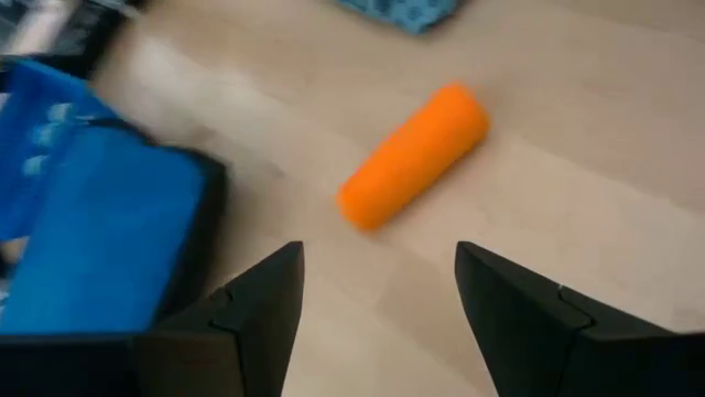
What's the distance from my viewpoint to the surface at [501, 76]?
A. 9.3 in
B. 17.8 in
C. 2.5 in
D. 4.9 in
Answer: A
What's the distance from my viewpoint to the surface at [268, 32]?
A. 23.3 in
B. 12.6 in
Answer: B
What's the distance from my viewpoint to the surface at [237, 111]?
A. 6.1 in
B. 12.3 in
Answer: B
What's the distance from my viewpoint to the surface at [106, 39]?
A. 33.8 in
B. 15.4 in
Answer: B
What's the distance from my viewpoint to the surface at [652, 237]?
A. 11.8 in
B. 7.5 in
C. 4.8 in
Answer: B
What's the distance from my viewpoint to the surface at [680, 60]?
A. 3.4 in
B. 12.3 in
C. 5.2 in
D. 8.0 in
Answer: D
